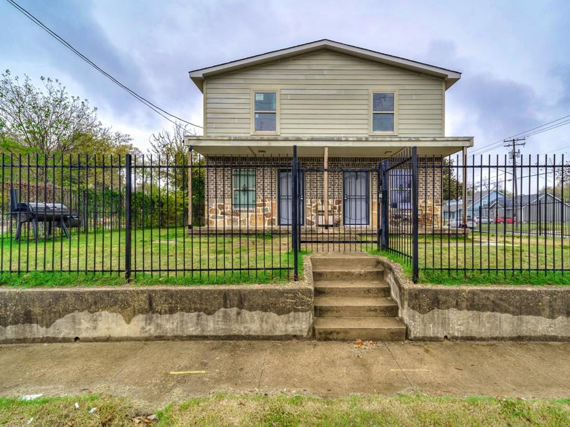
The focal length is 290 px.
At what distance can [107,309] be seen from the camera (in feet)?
12.4

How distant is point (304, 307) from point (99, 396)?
2.41 metres

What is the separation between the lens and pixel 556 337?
3.98 meters

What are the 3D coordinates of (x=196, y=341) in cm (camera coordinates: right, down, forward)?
(-121, 174, 385)

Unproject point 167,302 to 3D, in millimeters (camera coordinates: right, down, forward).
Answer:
(-1609, 1211, 3851)

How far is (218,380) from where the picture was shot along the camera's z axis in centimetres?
293

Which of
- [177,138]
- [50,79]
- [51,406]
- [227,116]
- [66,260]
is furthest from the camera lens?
[177,138]

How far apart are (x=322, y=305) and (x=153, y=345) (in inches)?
93.2

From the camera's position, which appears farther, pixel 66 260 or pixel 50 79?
pixel 50 79

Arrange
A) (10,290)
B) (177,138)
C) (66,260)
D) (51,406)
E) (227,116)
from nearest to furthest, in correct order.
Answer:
(51,406)
(10,290)
(66,260)
(227,116)
(177,138)

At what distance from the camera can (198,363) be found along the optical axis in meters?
3.27

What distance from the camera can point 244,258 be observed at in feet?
18.5

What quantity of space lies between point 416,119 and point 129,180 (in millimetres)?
10793

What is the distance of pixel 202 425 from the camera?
7.26 feet

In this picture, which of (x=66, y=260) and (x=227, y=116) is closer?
(x=66, y=260)

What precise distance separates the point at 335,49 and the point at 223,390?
1200 cm

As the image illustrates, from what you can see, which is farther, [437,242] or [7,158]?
[7,158]

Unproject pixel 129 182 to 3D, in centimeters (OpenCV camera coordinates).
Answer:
(-237, -48, 428)

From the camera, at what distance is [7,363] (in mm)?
3232

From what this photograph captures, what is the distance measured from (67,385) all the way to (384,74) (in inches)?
502

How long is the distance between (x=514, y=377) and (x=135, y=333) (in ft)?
14.7

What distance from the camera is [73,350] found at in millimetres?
3541

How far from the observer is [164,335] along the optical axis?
3.85m
